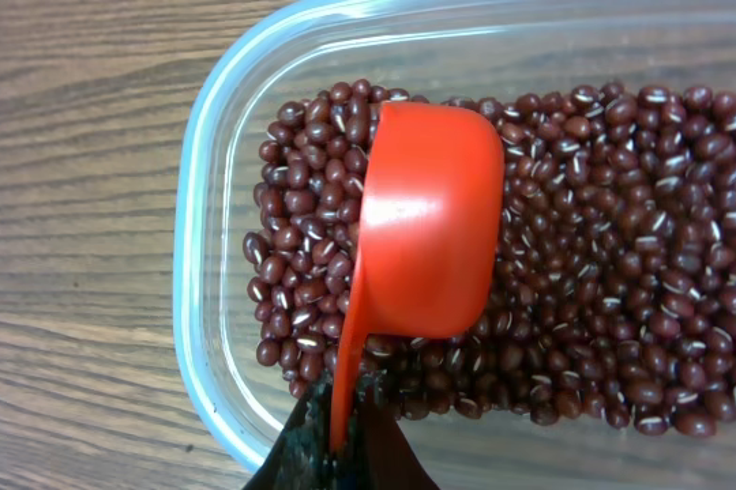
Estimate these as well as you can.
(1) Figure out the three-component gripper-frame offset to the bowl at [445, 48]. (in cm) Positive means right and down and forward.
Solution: 3.5, -6.9, 11.2
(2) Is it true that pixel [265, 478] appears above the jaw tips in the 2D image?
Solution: no
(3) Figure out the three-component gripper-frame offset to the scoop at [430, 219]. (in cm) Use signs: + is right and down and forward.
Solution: 1.6, -3.7, 1.4
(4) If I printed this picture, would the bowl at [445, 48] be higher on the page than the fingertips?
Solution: yes
